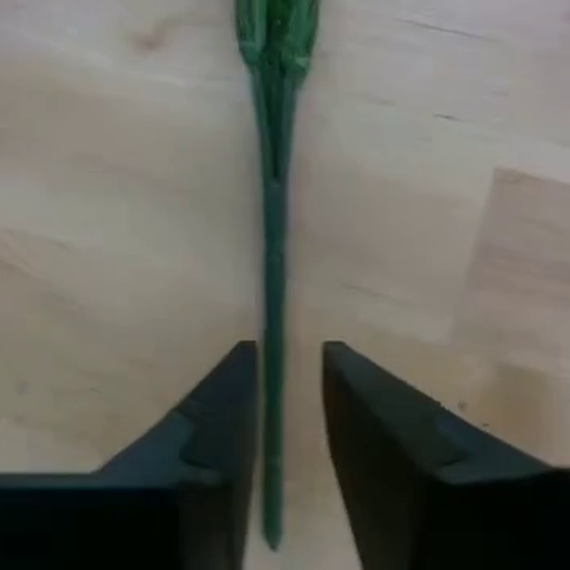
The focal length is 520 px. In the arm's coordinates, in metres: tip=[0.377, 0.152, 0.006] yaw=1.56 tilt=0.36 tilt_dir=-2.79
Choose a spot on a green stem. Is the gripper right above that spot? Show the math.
Green stem: pixel (274, 238)
Spot straight below the gripper: (304, 354)
Error right in the image ≈ -0.007 m
Error up in the image ≈ 0.028 m
Image right, in the arm's axes = (cos(yaw), sin(yaw)) = (cos(1.56), sin(1.56)) = (0.011, 1.000)
Image up, in the arm's axes = (-sin(yaw), cos(yaw)) = (-1.000, 0.011)
Move = error right * image right + error up * image up = -0.007 * (0.011, 1.000) + 0.028 * (-1.000, 0.011) = (-0.028, -0.007) m
Target = tip + move = (0.377, 0.152) + (-0.028, -0.007) = (0.349, 0.145) m
Distance to move = sqrt((-0.028)^2 + (-0.007)^2) = 0.029 m
Lined up (within 0.02 m)? 0.029 >= 0.02, so no
